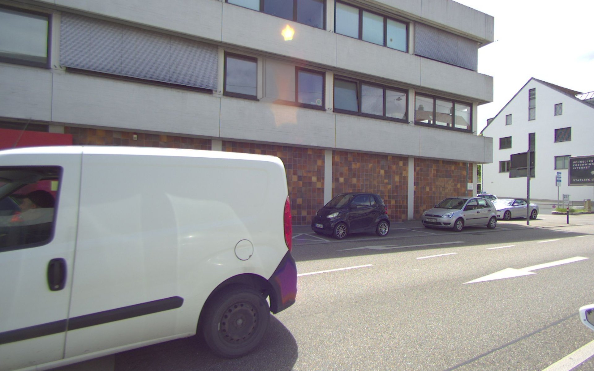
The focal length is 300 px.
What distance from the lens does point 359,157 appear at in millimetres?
15409

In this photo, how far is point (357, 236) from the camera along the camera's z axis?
10.6 meters

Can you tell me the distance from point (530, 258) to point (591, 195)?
38.9 metres

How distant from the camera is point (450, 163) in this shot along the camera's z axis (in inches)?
716

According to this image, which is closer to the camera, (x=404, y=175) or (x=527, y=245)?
(x=527, y=245)

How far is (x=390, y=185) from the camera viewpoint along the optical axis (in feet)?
53.3

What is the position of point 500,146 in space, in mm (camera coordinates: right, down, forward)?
(28653, -5653, 43317)

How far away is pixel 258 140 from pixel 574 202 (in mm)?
33950

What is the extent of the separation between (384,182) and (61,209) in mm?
14570

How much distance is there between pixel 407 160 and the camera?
16.7 metres

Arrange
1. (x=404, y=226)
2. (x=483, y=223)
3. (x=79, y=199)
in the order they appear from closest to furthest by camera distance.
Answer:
(x=79, y=199), (x=404, y=226), (x=483, y=223)

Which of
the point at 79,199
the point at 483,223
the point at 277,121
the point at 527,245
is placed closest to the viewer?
the point at 79,199

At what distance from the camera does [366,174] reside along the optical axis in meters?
15.6

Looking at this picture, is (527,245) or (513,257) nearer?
(513,257)

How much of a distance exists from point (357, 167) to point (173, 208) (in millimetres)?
13484

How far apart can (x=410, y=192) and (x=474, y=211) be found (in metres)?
3.70

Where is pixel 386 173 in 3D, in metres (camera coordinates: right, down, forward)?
(4.64, -0.73, 16.12)

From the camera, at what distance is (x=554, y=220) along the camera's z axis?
17.2m

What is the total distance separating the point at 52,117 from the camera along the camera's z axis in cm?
965

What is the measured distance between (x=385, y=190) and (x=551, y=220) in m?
9.96

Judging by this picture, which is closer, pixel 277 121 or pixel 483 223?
pixel 277 121

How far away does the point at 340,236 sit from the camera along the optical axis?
33.8ft

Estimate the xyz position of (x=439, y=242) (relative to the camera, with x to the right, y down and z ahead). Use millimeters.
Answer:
(4254, 1608, 9255)
